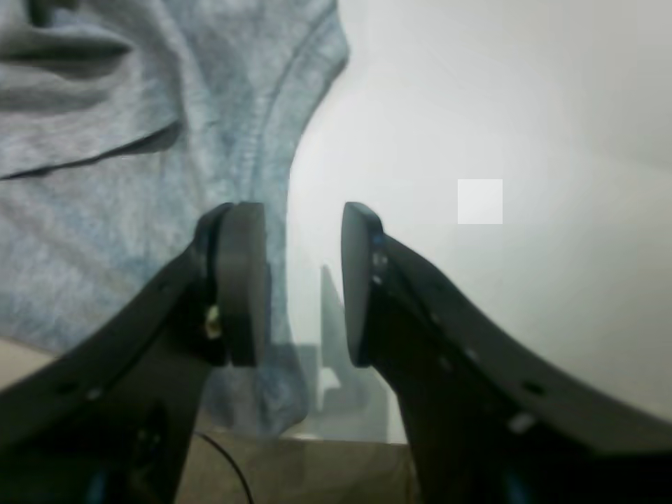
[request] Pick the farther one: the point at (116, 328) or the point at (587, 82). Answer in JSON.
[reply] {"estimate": "point at (587, 82)"}
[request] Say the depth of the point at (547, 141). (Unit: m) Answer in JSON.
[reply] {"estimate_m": 0.199}
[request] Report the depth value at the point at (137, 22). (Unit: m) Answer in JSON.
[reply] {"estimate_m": 0.162}
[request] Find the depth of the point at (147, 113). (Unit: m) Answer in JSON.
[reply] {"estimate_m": 0.168}
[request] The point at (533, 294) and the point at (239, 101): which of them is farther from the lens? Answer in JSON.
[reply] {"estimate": "point at (533, 294)"}
